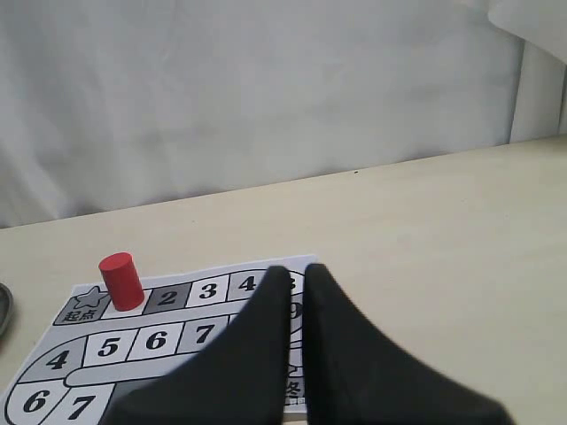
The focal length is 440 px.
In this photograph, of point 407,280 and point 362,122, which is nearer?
point 407,280

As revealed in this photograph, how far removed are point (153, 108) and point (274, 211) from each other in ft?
0.817

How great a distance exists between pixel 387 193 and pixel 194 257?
11.58 inches

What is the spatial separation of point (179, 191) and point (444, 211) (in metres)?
0.428

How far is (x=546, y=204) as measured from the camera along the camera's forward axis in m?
0.556

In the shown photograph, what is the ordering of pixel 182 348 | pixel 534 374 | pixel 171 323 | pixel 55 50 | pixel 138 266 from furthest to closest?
pixel 55 50 → pixel 138 266 → pixel 171 323 → pixel 182 348 → pixel 534 374

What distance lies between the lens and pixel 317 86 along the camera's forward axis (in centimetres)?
68.1

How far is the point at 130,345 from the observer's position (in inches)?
17.07

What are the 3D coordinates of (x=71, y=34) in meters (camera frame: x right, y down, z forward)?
(-0.301, -0.229, 0.629)

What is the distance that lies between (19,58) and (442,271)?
643mm

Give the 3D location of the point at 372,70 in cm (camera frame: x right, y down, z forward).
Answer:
(13.8, -19.2, 67.5)

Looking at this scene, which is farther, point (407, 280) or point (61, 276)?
point (61, 276)

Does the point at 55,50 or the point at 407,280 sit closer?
the point at 407,280

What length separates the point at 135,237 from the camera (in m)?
0.638

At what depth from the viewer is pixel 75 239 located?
26.25 inches

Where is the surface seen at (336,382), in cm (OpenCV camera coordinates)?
(0.8, 2.6, 6.2)

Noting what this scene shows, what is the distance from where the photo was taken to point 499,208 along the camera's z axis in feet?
1.845

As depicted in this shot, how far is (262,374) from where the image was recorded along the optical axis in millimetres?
64

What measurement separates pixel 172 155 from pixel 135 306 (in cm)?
30.1

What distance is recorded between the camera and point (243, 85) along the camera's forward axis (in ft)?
2.214

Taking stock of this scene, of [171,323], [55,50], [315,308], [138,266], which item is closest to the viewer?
[315,308]

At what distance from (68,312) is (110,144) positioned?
301mm

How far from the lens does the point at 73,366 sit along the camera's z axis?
42.1 cm
